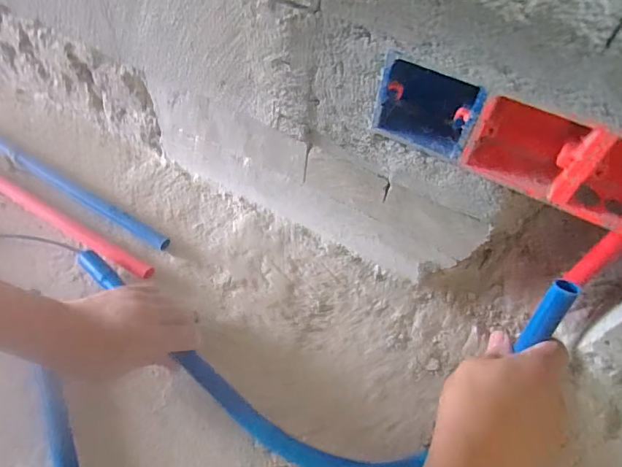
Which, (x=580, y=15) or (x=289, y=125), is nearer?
(x=580, y=15)

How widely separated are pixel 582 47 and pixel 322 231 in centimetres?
35.9

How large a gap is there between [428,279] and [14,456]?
0.474 m

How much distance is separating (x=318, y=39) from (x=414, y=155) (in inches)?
5.30

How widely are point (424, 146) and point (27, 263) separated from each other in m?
0.497

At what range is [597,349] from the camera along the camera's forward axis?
467mm

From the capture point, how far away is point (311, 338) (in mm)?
506

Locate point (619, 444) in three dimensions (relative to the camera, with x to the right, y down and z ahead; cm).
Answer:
(32.6, 22.3, 46.3)

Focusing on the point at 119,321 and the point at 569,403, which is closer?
the point at 119,321

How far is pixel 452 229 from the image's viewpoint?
454 mm

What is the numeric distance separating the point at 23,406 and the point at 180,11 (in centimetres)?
42.6

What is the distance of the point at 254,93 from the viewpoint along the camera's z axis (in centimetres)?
45.8

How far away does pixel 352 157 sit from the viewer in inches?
18.02

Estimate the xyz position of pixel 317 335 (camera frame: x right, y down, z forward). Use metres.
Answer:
(0.008, 0.119, 0.509)

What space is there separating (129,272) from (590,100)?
501mm

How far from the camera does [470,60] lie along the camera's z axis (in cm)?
32.2

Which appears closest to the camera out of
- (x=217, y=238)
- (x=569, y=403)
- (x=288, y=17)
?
(x=288, y=17)

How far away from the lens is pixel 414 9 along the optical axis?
31.7 cm

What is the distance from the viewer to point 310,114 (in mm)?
440

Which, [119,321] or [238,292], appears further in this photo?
[238,292]

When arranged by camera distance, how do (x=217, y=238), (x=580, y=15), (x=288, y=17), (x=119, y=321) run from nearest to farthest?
(x=580, y=15) → (x=288, y=17) → (x=119, y=321) → (x=217, y=238)

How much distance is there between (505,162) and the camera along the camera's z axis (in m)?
0.407

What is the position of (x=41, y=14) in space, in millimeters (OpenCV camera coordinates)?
(-345, -281, 560)
